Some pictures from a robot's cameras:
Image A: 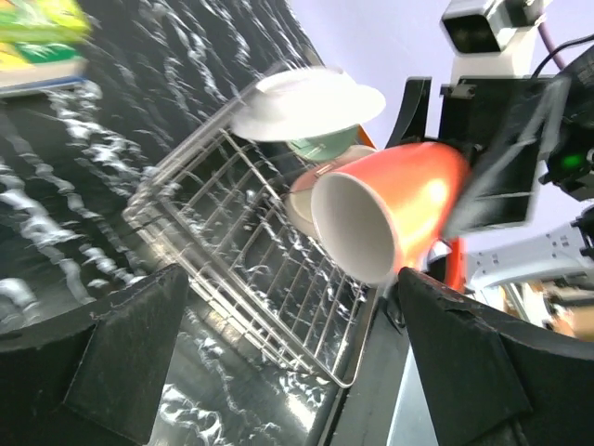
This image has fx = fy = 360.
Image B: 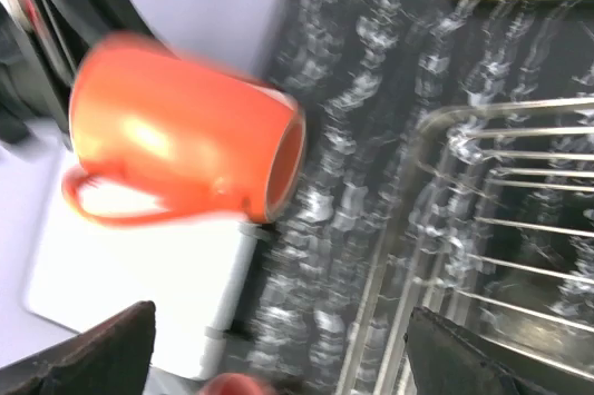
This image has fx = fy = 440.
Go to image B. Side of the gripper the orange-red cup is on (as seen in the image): left
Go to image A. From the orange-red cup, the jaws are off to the left as seen in the photo.
